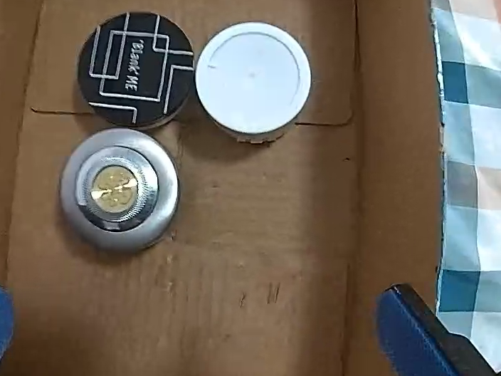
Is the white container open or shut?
Shut
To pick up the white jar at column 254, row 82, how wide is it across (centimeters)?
around 6.9 cm
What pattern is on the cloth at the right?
The cloth has a checked pattern.
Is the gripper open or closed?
The gripper is open, with its fingers wide apart.
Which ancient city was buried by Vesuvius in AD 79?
Pompeii
